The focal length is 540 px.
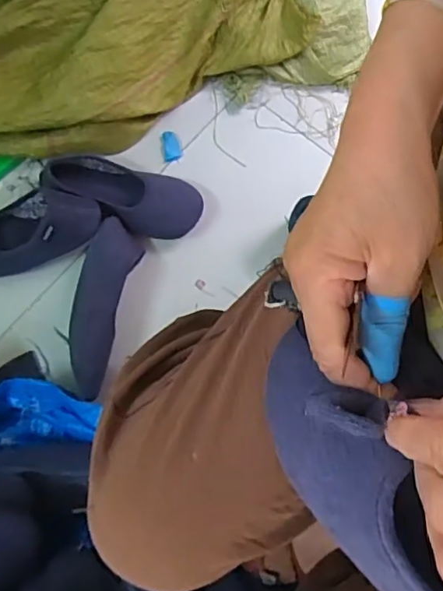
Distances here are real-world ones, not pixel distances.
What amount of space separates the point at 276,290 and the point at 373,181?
86mm

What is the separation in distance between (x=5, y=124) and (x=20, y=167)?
3.57 inches

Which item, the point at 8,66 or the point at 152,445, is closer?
the point at 152,445

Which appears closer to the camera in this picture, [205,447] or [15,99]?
[205,447]

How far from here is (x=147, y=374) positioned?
0.396 metres

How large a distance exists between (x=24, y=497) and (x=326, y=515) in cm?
49.2

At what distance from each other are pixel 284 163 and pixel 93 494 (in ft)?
2.057

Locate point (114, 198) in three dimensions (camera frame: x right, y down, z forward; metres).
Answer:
(-0.158, -0.150, 0.818)

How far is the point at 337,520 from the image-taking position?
0.914 feet

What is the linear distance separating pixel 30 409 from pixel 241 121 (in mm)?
532

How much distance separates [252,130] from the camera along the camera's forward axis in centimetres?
86.9

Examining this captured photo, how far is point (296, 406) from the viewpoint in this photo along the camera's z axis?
28.5 cm

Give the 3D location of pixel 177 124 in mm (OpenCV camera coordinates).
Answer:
(-74, -289, 878)

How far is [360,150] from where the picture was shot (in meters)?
0.235

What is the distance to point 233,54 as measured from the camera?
2.761 feet

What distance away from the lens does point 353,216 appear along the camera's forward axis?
229 millimetres

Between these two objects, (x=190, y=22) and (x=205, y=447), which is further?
(x=190, y=22)

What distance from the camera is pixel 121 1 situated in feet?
2.523

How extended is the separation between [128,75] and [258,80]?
0.214 m

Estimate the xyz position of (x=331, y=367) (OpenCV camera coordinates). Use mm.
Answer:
(50, 31, 245)

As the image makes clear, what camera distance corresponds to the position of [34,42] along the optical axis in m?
0.805
